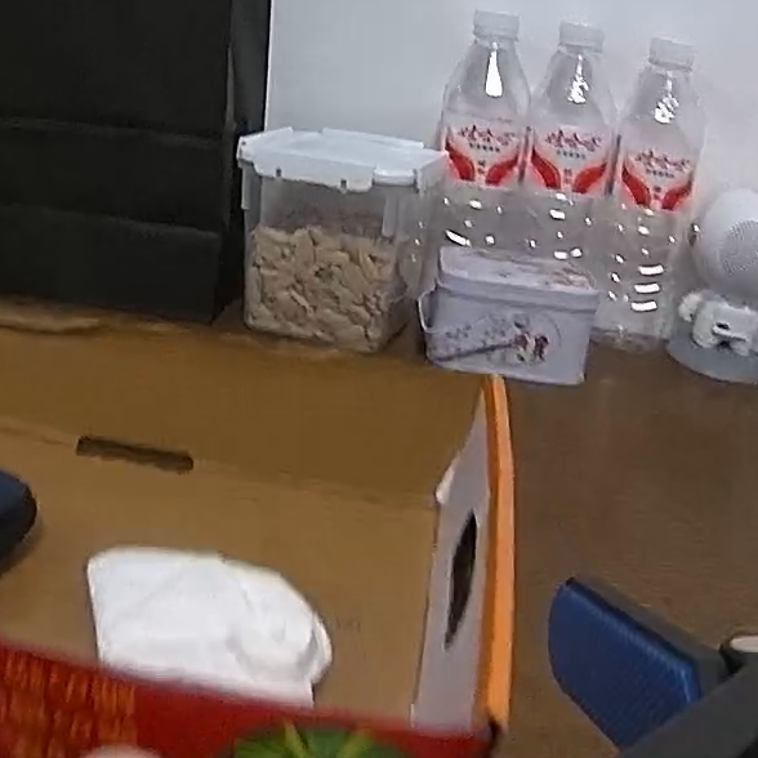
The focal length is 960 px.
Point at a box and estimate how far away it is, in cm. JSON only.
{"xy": [335, 201], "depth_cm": 58.7}
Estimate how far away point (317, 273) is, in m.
0.606
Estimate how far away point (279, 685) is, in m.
0.303
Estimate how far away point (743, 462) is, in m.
0.508
